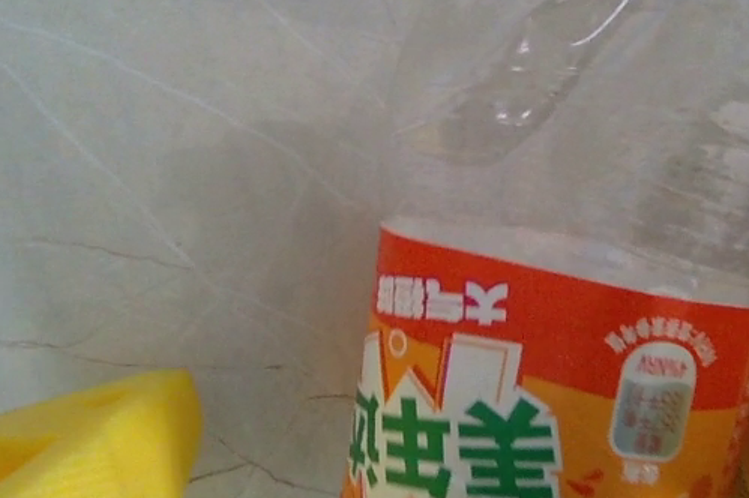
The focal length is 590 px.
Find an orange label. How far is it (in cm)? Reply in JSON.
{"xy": [533, 401], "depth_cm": 6.9}
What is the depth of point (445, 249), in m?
0.071
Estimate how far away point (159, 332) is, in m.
0.100
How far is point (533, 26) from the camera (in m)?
0.120
